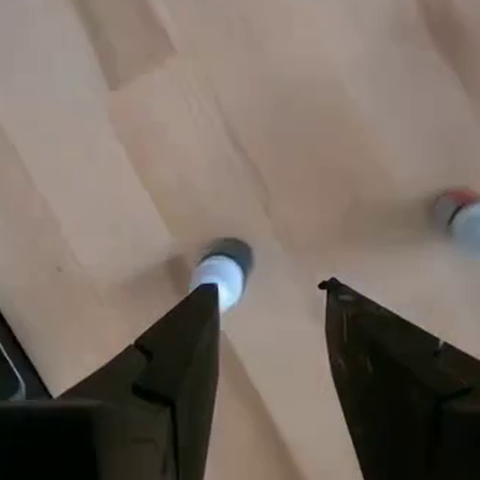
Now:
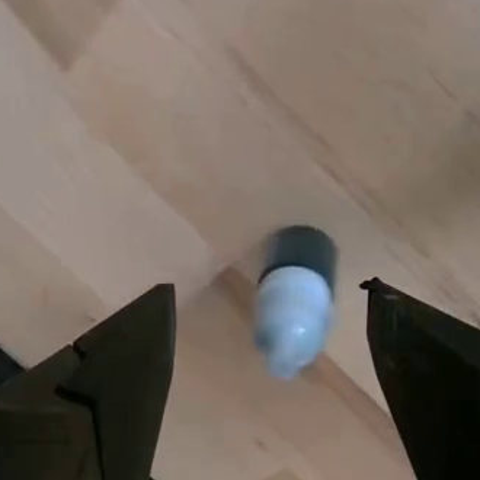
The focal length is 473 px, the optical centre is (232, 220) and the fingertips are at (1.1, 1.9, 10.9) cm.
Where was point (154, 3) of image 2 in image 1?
[186, 73]
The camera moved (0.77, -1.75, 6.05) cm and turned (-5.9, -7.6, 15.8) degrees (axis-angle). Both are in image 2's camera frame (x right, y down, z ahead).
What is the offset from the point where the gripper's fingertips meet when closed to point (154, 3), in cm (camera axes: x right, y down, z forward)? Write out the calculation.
In image 1: (186, 73)
Lens distortion: small
Corrected for the turn = (186, 73) rotated by (5.9, 7.6, -15.8) degrees = (202, 30)
Shift in x = 202 - 154 = 48 px
Pixels from centre = 202 - 232 = -30 px
Depth = (focal length * move right - pixels from centre * move ahead) / shift = (473 * 0.77 - (-30) * 6.05) / 48 = (364.21 - (-181.5)) / 48 = 545.71 / 48 = 11.4 cm
Right of the camera = (x - centre x) * depth / focal length = (154 - 232) * 11.4 / 473 = -1.9 cm
Down from the camera = (y - centre y) * depth / focal length = (3 - 220) * 11.4 / 473 = -5.2 cm
Offset = (right, down, depth) - fingertips = (-1.9, -5.2, 11.4) - (1.1, 1.9, 10.9) = (-3.0, -7.1, 0.5) cm
Would the fingertips close on that exact spot? no
